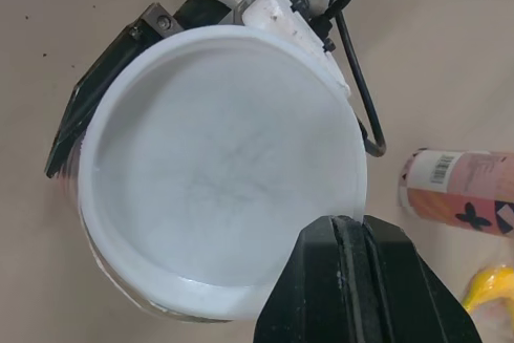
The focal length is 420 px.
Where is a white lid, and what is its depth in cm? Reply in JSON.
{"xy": [223, 142], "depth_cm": 10.3}
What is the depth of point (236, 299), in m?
0.108
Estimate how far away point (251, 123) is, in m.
0.102
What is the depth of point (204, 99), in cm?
9.6
